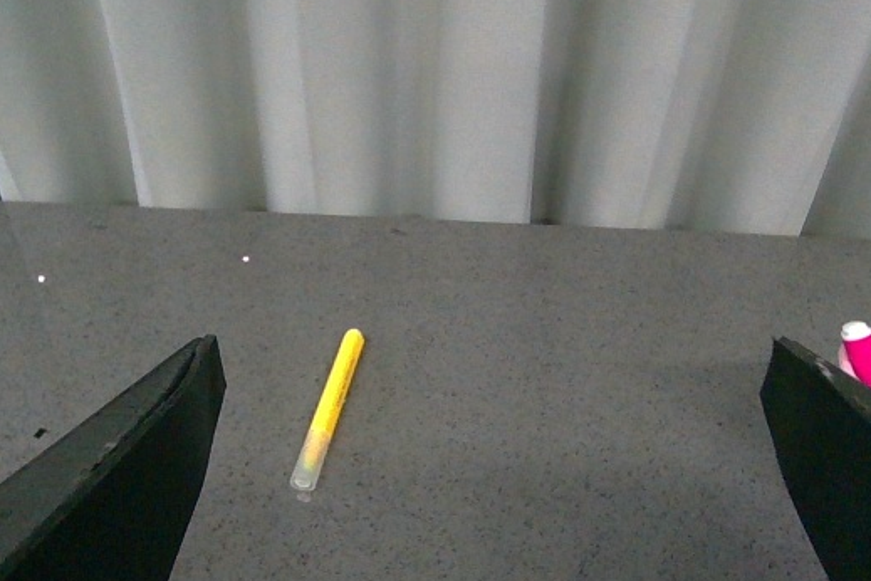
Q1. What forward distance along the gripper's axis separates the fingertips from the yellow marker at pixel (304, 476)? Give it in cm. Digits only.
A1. 19.3

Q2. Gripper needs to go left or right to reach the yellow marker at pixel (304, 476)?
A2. left

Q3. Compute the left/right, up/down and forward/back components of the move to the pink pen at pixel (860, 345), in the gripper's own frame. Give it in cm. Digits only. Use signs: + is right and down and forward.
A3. (24.7, 18.7, 22.5)

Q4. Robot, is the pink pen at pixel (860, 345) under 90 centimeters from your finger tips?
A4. Yes.

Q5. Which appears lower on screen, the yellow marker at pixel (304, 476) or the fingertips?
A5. The yellow marker at pixel (304, 476).

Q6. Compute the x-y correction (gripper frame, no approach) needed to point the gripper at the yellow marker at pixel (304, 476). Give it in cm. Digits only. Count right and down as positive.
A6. (-8.1, 26.0)

